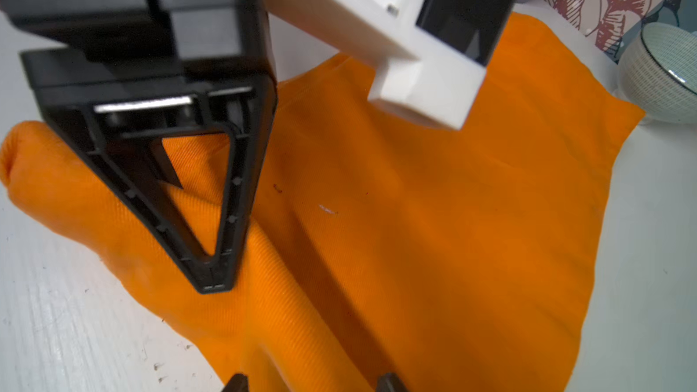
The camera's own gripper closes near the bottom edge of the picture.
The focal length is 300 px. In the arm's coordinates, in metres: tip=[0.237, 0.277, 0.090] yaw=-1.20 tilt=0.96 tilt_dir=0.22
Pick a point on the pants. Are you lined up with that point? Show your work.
Pants: at (436, 231)
Going straight down, the gripper lands at: (307, 387)
Gap right in the image ≈ 0.107 m
Gap up in the image ≈ 0.093 m
Image right, in the arm's axes = (cos(yaw), sin(yaw)) = (cos(-1.20), sin(-1.20)) = (0.362, -0.932)
Image up, in the arm's axes = (-sin(yaw), cos(yaw)) = (0.932, 0.362)
Move = gap right × image right + gap up × image up = 0.107 × (0.362, -0.932) + 0.093 × (0.932, 0.362) = (0.125, -0.066) m
Target = tip + move = (0.237, 0.277) + (0.125, -0.066) = (0.362, 0.211) m
Length of the move = √(0.125² + (-0.066)²) = 0.141 m
Lined up (within 0.02 m)? 0.141 ≥ 0.02, so no
